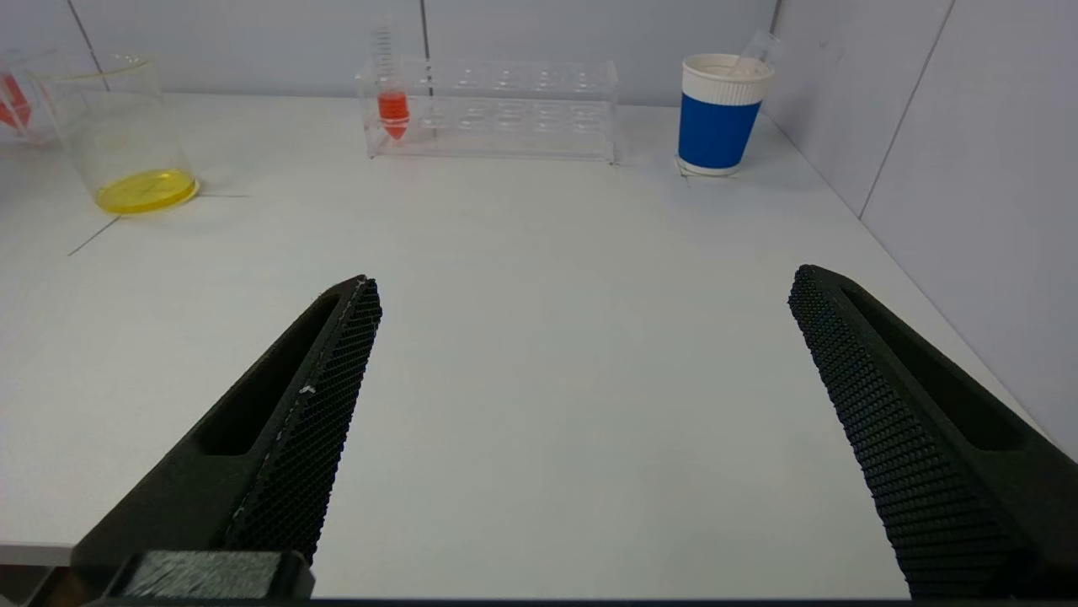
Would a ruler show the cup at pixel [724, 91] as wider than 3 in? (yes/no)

No

